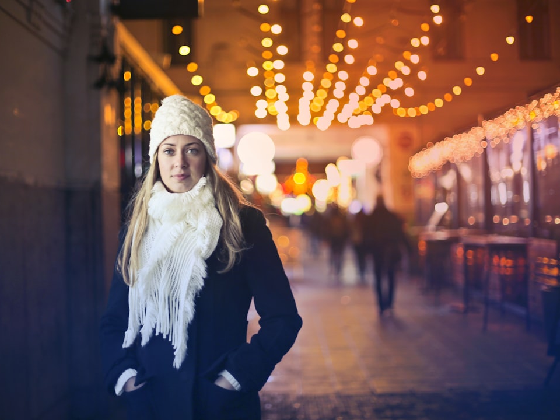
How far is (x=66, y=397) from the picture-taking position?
4.63m

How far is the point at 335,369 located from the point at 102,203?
299cm

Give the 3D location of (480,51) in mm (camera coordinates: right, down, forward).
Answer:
(2613, -2060, 7405)

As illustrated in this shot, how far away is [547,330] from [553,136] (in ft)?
8.95

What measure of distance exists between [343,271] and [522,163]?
8511 mm

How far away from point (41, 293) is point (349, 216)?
25.8 metres

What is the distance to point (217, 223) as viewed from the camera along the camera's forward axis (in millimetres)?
2156

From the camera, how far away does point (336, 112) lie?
1424 cm

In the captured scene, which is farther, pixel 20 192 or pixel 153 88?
pixel 153 88

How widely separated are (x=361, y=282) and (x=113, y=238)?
30.7ft

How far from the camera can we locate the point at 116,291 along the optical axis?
2291 millimetres

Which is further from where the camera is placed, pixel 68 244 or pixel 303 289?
pixel 303 289

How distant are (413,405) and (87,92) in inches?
151

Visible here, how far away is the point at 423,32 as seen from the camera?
8595 mm

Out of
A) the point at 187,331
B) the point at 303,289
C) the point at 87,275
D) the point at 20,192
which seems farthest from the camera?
the point at 303,289

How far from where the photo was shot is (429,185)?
1476 cm

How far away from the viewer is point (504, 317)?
8.68m

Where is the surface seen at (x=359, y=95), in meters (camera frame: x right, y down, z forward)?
(1.75, -2.51, 12.52)

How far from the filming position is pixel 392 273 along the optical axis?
367 inches

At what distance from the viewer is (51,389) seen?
433 cm

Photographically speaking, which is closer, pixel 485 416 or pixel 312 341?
pixel 485 416

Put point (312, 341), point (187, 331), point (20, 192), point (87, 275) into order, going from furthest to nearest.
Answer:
1. point (312, 341)
2. point (87, 275)
3. point (20, 192)
4. point (187, 331)

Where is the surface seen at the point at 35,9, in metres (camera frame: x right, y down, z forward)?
(-1.78, -1.46, 4.11)
